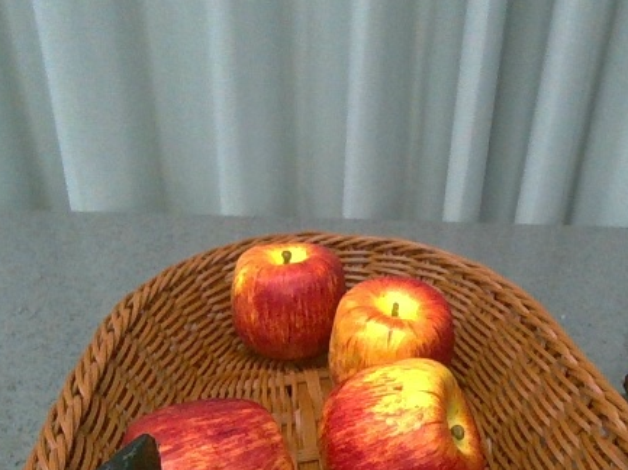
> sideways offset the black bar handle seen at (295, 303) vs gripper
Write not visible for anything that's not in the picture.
not visible
> Is a wicker basket in the frame?
Yes.
